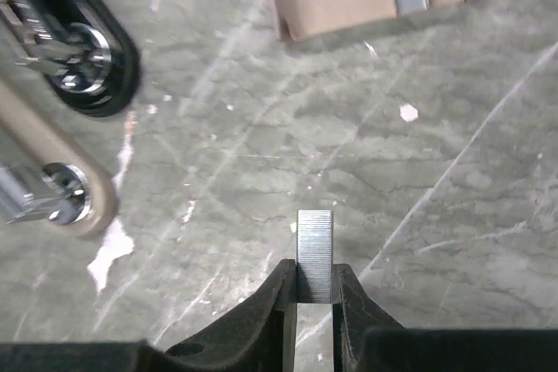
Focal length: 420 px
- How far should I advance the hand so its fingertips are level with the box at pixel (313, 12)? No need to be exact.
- 4 inches
